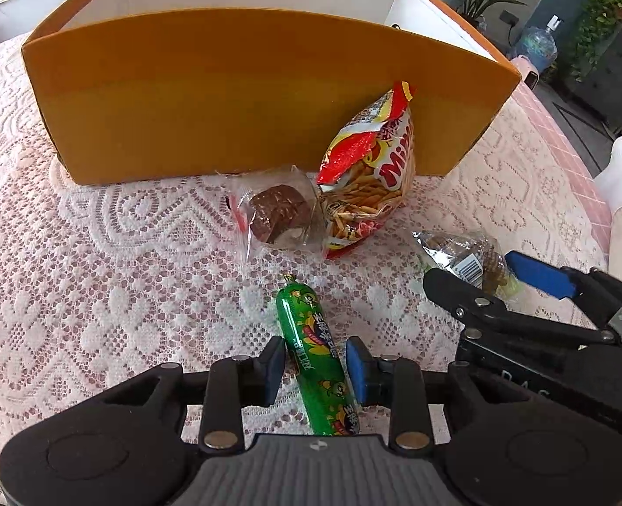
<question>Which is the more faraway one, the surface at <537, 113> or the surface at <93, 384>?</question>
<answer>surface at <537, 113></answer>
<question>What is the range offset of the surface at <320, 9> behind the surface at <264, 282>? Measure in inches. Leave out the unit.</question>
<answer>3.8</answer>
<question>Where along the depth axis is the surface at <356, 325>, counting from the camera? Measure in inches. Leave out the unit.</question>
<answer>7.2</answer>
<question>distance from camera to the surface at <104, 281>? Measure in inches. Leave out the unit.</question>
<answer>6.4</answer>
<question>Report the depth value at the surface at <432, 173>. Measure in inches. Leave out the unit.</question>
<answer>9.9</answer>
<question>Please compute the straight-line distance between the surface at <104, 281> and the surface at <356, 325>. Measure in inches. Leave out the unit.</question>
<answer>5.9</answer>
